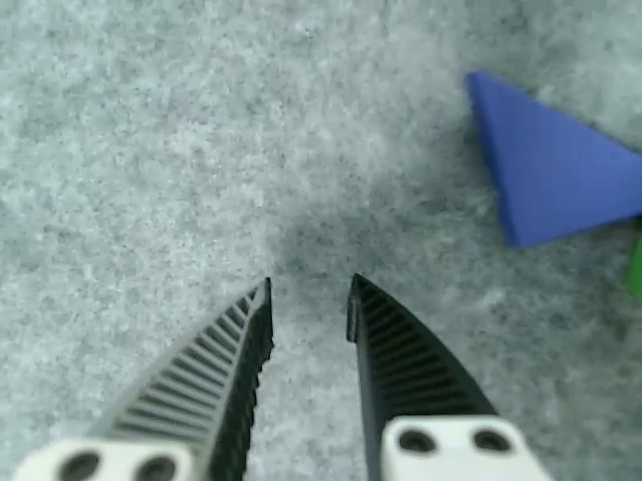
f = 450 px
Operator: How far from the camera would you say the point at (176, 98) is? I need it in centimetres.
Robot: 12.7 cm
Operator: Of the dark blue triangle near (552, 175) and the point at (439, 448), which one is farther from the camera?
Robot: the dark blue triangle near (552, 175)
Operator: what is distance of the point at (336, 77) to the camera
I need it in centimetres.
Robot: 12.1 cm
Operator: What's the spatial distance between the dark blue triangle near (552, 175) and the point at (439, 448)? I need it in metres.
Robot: 0.072 m
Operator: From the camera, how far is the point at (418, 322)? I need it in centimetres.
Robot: 10.5 cm
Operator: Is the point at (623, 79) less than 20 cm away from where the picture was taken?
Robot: yes
